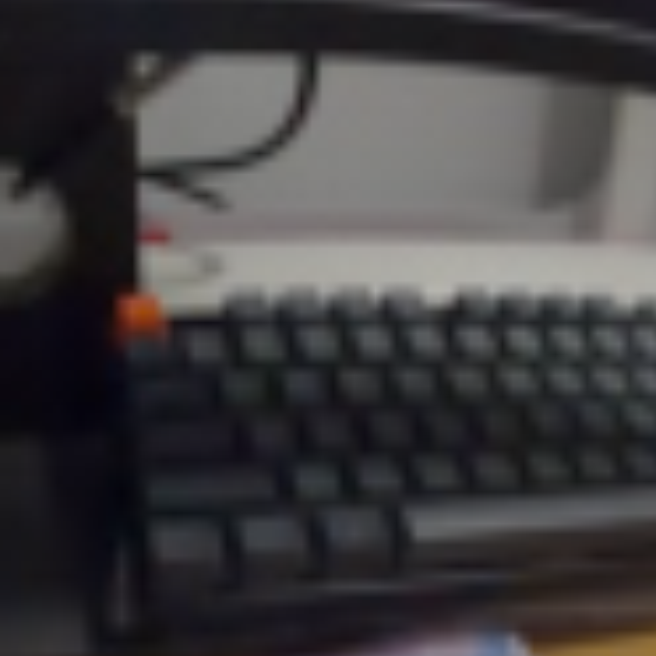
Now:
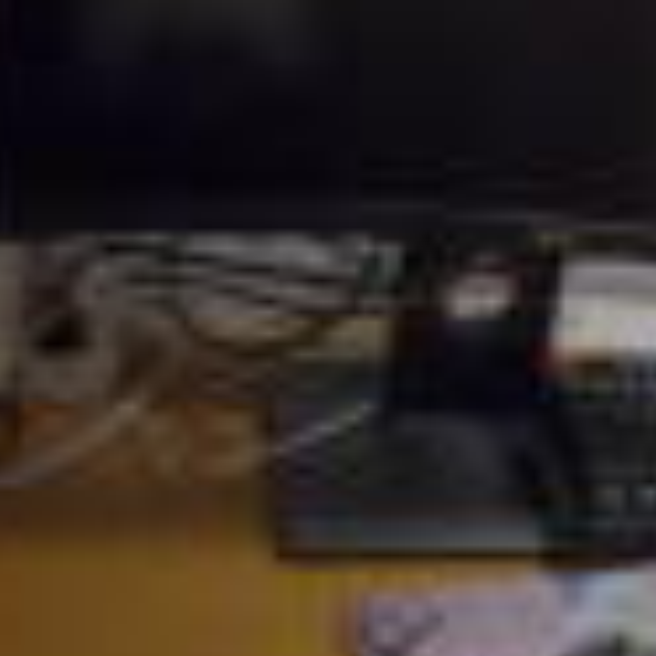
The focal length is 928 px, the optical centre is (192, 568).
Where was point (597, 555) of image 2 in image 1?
out of view
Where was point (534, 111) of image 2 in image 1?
out of view
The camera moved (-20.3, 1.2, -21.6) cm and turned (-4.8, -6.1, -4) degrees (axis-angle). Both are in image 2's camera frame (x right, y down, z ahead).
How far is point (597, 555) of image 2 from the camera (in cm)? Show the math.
In image 1: out of view, so can't triangulate
Depth by eye: about 49.8 cm
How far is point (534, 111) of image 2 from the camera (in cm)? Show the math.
In image 1: out of view, so can't triangulate
Depth by eye: about 35.5 cm
